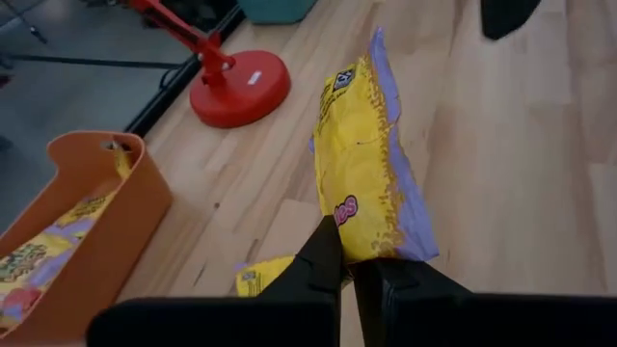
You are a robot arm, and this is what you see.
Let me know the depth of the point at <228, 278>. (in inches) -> The point at <228, 278> sits about 11.5 in away.
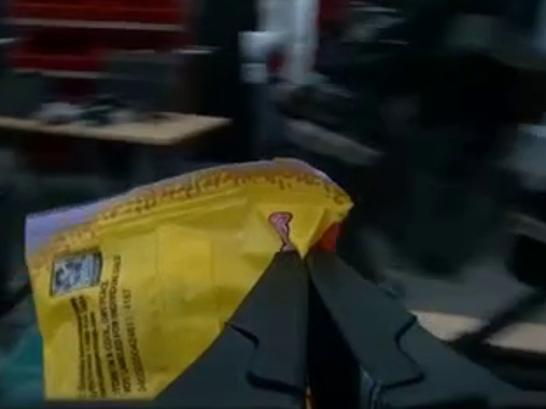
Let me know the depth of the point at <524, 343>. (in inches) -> The point at <524, 343> sits about 32.0 in away.
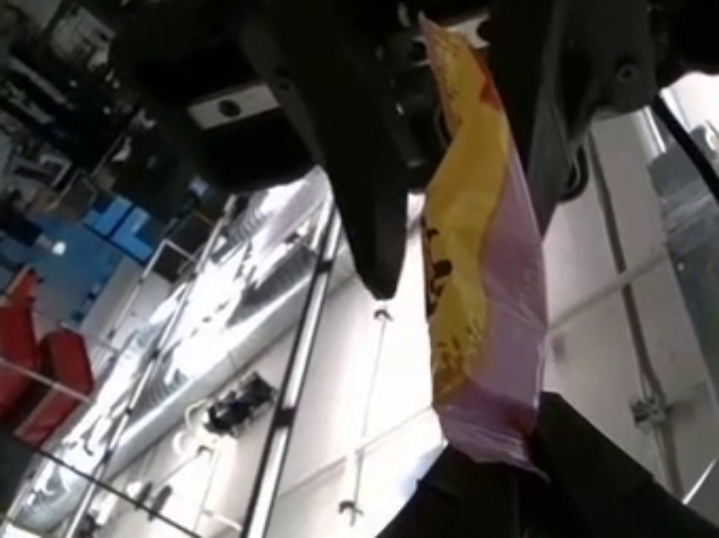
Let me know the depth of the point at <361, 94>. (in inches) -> The point at <361, 94> sits about 6.2 in away.
